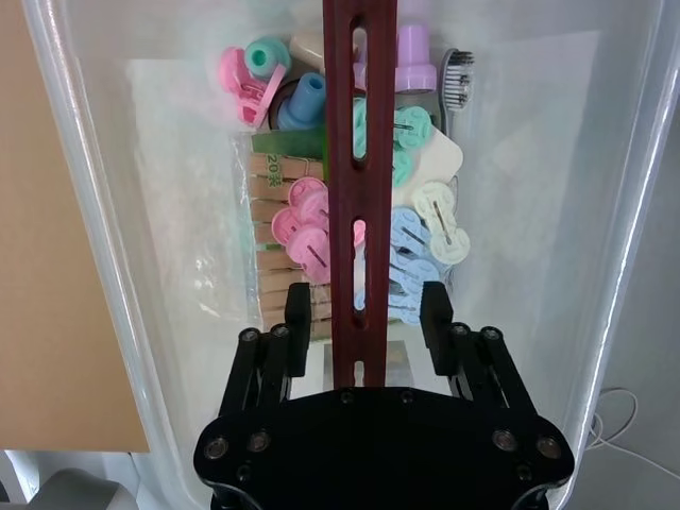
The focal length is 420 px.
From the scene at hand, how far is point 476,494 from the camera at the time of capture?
0.096 m

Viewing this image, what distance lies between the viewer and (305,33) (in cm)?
24.9

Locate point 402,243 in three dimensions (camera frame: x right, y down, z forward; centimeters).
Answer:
(4.1, -0.8, 26.7)

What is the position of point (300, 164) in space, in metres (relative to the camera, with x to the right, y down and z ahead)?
(-0.023, -0.057, 0.260)

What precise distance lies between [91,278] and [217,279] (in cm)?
15.9

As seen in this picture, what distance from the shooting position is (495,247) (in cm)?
29.6

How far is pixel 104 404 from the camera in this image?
1.427 feet

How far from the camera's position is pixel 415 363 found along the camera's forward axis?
304 millimetres

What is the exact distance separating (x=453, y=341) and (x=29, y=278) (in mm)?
393

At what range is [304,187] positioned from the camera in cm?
25.9

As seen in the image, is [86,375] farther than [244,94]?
Yes

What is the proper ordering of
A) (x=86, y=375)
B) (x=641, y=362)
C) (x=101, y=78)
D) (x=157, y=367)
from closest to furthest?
(x=101, y=78) < (x=157, y=367) < (x=86, y=375) < (x=641, y=362)

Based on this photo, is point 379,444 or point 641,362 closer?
point 379,444

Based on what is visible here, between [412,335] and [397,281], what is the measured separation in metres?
0.069

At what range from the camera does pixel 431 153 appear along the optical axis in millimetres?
256

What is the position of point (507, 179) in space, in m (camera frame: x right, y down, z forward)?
(0.113, -0.051, 0.276)

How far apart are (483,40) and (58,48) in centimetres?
22.0

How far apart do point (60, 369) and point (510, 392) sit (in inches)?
17.55

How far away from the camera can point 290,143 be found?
259 mm

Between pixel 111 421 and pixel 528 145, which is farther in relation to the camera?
pixel 111 421

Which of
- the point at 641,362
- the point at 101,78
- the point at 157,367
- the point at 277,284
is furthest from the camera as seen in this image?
the point at 641,362

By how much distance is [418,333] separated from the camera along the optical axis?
0.319 m

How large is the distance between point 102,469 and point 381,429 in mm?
691
